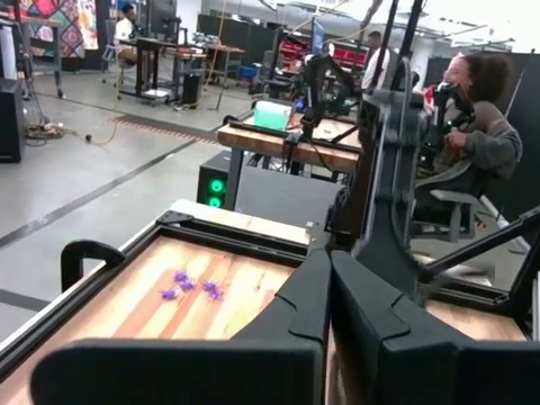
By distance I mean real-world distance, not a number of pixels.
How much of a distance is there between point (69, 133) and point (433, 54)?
4.528 m

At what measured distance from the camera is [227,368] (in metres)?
0.035

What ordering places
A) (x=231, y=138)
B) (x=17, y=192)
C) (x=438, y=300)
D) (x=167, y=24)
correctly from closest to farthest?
(x=438, y=300)
(x=231, y=138)
(x=17, y=192)
(x=167, y=24)

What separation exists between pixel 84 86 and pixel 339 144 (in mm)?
5552

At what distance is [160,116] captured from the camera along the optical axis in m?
5.200

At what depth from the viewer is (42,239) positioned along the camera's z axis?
2205 millimetres

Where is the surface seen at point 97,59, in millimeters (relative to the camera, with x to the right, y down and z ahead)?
(-2797, -2334, 6145)

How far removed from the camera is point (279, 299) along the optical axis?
0.072 metres

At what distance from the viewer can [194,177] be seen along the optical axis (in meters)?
3.429

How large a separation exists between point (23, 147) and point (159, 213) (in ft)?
5.125

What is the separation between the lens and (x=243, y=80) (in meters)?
5.773

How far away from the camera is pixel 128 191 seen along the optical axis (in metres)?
2.950

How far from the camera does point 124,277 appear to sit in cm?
62.2

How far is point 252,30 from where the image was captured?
5438 millimetres

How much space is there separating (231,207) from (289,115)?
623 millimetres

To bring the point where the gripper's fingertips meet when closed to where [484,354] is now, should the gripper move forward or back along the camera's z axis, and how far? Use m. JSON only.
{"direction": "back", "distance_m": 0.075}

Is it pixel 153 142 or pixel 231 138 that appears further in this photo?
pixel 153 142

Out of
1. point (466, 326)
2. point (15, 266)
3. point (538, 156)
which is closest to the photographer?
point (466, 326)

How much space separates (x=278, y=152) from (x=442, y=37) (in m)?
4.125

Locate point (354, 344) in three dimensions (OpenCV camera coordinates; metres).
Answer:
(0.018, 0.029, 0.074)

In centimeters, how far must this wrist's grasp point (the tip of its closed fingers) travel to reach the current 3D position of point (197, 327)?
48.0

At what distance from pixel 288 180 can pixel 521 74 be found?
132.59 inches

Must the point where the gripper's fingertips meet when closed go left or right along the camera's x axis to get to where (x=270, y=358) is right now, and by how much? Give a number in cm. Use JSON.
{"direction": "left", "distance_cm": 1.9}

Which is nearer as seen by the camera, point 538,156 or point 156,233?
point 156,233

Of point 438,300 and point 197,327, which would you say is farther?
point 438,300

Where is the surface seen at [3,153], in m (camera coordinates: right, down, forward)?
(-2.144, -0.395, 3.103)

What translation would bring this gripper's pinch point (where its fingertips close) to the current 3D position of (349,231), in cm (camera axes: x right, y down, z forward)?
(12.9, 3.4, 56.1)
